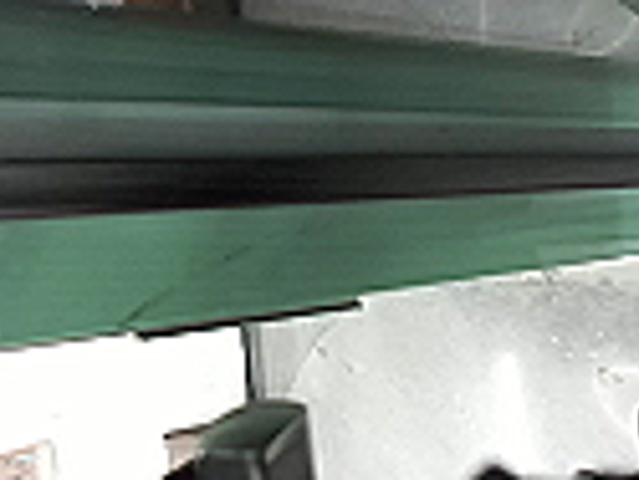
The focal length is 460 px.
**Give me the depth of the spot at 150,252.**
Approximately 14.3 centimetres

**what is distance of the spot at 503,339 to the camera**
Approximately 114.1 centimetres

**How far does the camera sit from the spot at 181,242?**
Approximately 14.4 centimetres

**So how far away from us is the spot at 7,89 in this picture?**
Approximately 13.3 centimetres

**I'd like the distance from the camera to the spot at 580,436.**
Approximately 94.9 centimetres

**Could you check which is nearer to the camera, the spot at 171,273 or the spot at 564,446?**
The spot at 171,273

